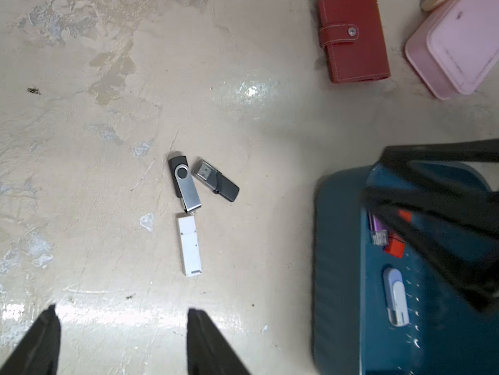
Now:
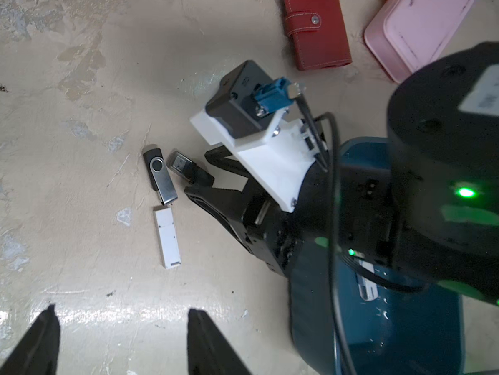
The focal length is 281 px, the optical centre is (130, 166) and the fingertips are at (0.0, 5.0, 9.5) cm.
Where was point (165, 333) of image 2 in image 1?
[182, 340]
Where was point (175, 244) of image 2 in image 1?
[196, 252]
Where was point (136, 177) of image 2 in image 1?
[160, 183]
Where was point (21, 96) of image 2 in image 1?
[53, 99]
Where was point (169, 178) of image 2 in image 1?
[193, 186]
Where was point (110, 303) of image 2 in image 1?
[129, 306]
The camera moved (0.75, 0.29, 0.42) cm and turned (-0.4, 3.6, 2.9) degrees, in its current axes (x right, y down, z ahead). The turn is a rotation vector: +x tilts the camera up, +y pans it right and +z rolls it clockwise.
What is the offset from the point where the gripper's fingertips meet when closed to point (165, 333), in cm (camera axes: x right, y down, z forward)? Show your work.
Match in image 1: (182, 340)
Lens distortion: small
Without the rotation = (182, 340) rotated by (0.4, -3.6, -2.9) degrees = (172, 333)
Parallax in x = 172 - 165 = 7 px, too small to triangulate
Estimated depth ≈ 28.2 cm
Right of the camera ≈ 3.5 cm
Down from the camera ≈ 15.7 cm
From the fingertips = (right, down, depth) - fingertips = (3.5, 15.7, 28.2) - (0.0, 5.0, 9.5) = (3.5, 10.7, 18.7) cm
Would closing now pinch that exact spot? no
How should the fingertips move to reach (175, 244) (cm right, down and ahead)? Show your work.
Match in image 1: (196, 252)
Lens distortion: small
Without the rotation = (196, 252) rotated by (0.4, -3.6, -2.9) degrees = (182, 246)
Parallax in x = 182 - 175 = 7 px, too small to triangulate
Estimated depth ≈ 28.6 cm
Right of the camera ≈ 4.6 cm
Down from the camera ≈ 7.4 cm
From the fingertips = (right, down, depth) - fingertips = (4.6, 7.4, 28.6) - (0.0, 5.0, 9.5) = (4.6, 2.4, 19.1) cm
Would closing now pinch that exact spot? no
